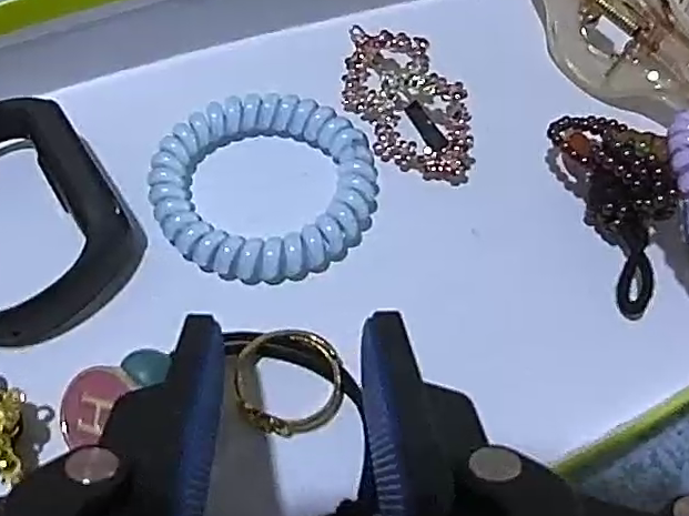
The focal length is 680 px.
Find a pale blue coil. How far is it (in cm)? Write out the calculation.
Location: (240, 259)
Edges: (149, 192), (376, 185)
Size in pixels = √((376 - 149)² + (192 - 185)²) = 227 px
Actual size ≈ 5.5 cm
Depth = focal length × actual size / size in pixels = 680 × 5.5 / 227 = 16.5 cm
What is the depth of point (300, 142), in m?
0.177
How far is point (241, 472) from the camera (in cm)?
12.5
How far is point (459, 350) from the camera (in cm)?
14.0
